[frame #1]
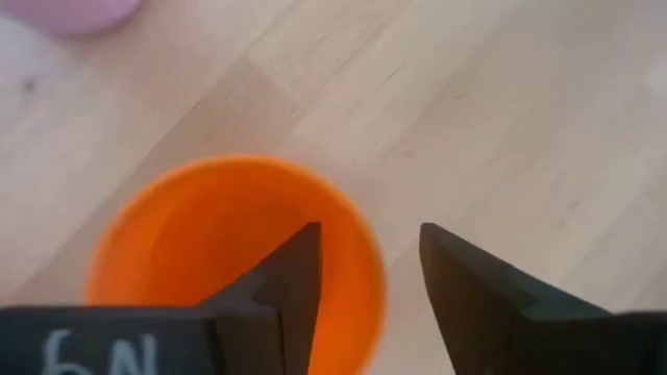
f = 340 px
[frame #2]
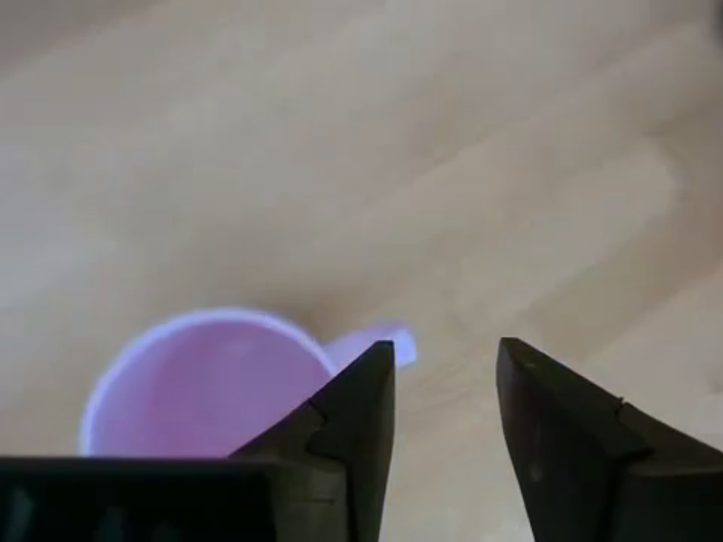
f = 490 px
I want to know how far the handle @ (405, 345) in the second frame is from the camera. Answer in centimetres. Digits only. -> 27.0
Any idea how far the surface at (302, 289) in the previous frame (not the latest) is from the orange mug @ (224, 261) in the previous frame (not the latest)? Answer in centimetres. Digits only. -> 10.9
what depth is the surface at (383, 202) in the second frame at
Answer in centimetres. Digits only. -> 26.9
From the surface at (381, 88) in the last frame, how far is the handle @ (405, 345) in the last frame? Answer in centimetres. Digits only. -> 14.3
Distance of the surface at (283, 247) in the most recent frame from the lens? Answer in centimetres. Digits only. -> 26.0
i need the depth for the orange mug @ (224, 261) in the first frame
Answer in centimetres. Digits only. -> 17.2
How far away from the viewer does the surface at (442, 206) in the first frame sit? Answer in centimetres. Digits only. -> 19.6
